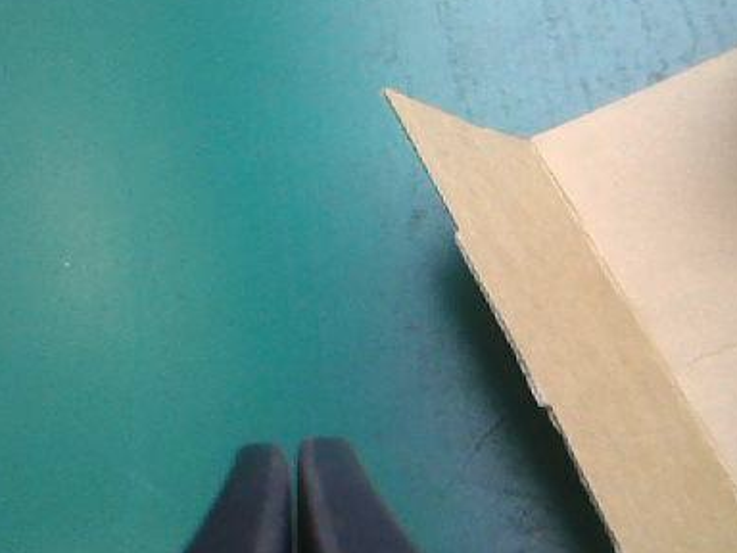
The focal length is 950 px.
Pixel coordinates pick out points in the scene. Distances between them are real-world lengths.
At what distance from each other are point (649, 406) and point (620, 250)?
0.216 ft

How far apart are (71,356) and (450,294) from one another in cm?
16.0

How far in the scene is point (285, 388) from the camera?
1.217 ft

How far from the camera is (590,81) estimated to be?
396 millimetres

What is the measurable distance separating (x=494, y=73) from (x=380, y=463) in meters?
0.17

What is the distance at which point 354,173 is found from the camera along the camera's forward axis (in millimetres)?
400

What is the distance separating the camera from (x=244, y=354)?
37.9cm

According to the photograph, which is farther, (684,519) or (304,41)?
(304,41)

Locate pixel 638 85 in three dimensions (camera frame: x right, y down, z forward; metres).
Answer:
(0.107, -0.077, 0.392)

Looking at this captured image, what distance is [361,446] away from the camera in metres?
0.36

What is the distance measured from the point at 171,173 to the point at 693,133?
215 mm

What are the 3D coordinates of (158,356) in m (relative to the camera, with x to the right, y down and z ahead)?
(-0.086, 0.033, 0.385)

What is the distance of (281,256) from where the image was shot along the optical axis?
0.39 m

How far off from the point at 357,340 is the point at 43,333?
13.8 centimetres

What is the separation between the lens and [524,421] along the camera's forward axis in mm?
352

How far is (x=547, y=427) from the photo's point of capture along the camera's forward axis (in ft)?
1.15

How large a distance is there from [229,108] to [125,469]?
6.48 inches

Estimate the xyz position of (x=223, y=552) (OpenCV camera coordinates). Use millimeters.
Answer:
(-14, 26, 89)

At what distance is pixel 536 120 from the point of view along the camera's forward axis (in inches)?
15.53
